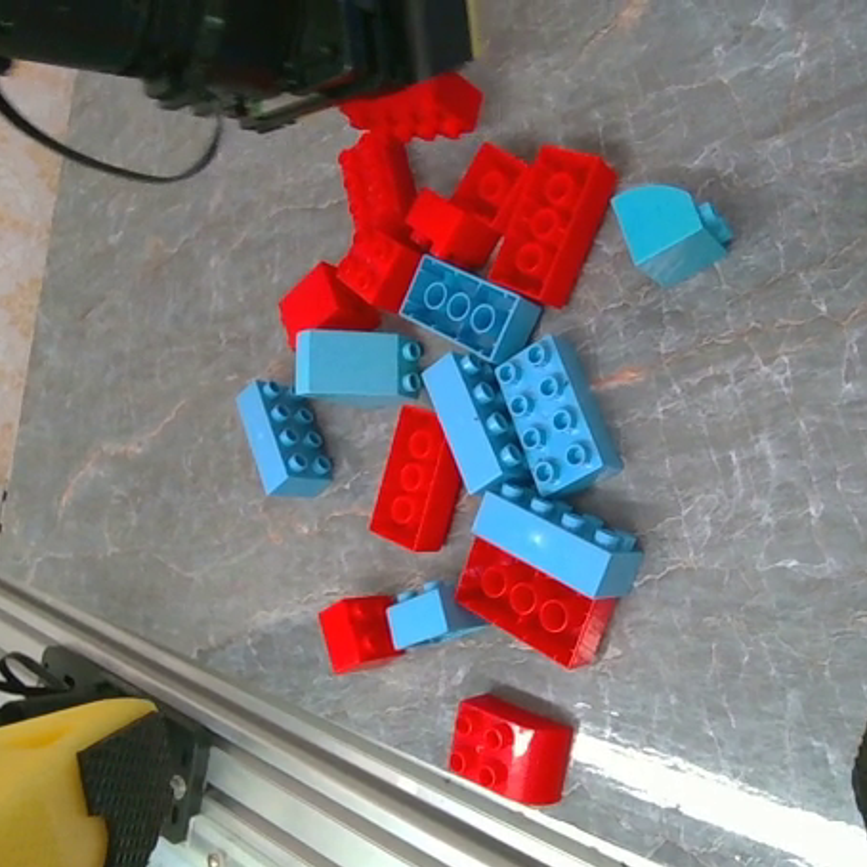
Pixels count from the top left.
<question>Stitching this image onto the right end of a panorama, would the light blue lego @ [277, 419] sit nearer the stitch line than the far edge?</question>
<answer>Yes</answer>
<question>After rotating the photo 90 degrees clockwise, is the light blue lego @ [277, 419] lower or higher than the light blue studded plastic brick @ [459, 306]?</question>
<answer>Higher</answer>
